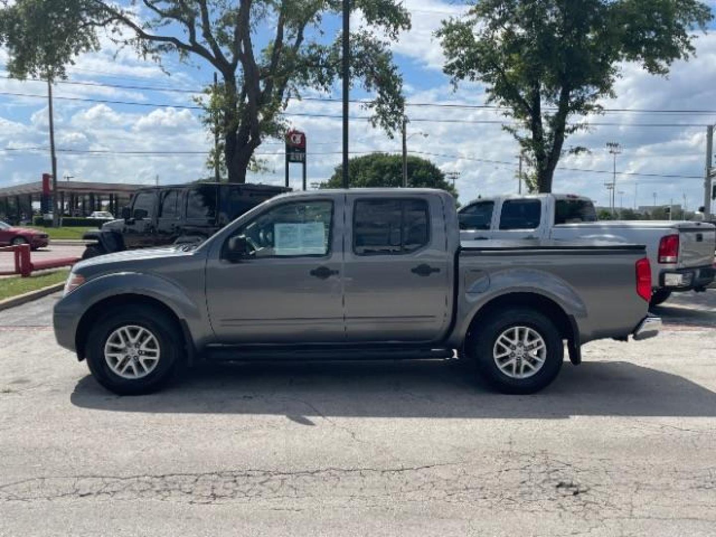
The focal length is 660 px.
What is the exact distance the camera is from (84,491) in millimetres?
3951

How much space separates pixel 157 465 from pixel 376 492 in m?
1.48

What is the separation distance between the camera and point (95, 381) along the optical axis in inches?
253

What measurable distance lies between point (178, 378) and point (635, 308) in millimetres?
4368

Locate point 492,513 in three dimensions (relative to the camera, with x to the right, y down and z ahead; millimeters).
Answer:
(748, 1367, 3676)

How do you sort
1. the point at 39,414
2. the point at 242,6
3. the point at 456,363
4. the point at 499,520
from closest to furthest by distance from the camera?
1. the point at 499,520
2. the point at 39,414
3. the point at 456,363
4. the point at 242,6

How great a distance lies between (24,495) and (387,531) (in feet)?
7.09

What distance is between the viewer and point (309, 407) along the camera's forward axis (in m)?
5.57

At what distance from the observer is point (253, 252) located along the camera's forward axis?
5.91 metres

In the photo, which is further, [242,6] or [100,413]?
[242,6]

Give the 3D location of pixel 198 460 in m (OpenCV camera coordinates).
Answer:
(-1.08, 1.29, 4.43)

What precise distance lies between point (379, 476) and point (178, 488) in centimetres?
124

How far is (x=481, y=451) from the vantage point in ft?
15.0

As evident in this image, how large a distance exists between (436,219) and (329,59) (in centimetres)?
1435

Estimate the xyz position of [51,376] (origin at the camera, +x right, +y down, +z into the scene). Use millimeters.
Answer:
(-3086, 1089, 6629)

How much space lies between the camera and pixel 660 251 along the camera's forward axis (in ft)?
31.2

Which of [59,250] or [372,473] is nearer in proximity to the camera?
[372,473]

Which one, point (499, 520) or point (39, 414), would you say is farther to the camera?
point (39, 414)

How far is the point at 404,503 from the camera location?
380 centimetres

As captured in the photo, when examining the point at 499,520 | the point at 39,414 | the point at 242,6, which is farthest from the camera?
the point at 242,6

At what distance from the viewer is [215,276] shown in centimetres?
582

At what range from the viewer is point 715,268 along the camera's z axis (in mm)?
9969

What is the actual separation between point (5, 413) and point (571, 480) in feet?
14.6
